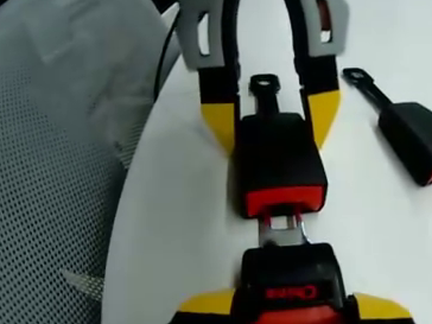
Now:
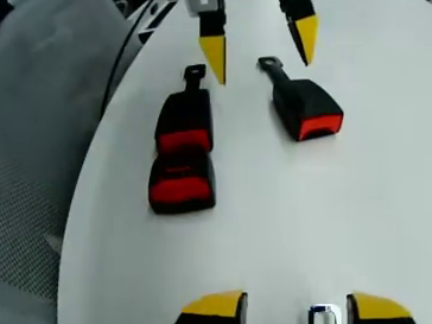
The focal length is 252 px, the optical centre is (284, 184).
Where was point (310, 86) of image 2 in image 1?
[422, 113]
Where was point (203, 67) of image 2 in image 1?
[274, 78]
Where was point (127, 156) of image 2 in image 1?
[187, 206]
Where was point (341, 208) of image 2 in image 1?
out of view
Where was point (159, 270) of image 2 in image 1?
out of view
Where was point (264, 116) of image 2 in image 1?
[373, 151]
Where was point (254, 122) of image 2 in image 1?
[365, 159]
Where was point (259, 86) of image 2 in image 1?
[354, 107]
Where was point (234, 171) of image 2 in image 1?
[357, 234]
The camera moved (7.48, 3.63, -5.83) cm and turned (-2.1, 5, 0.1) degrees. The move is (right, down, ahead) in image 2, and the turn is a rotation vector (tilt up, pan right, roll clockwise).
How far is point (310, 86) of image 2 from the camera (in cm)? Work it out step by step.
Match in image 1: (422, 113)
Lens distortion: too large to triangulate
Depth ~ 24.4 cm
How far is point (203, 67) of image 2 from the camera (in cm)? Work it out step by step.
Match in image 1: (274, 78)
Lens distortion: too large to triangulate
Depth ~ 28.4 cm
